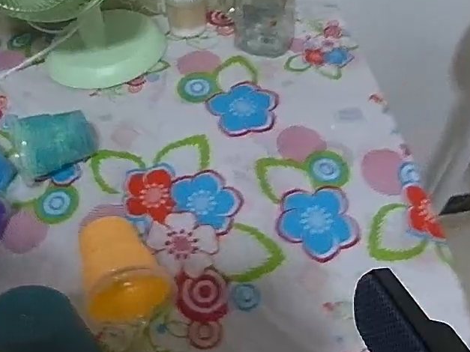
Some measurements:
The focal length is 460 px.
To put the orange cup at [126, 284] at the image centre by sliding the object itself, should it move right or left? Right
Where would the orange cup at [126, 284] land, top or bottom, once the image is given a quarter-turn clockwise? Top
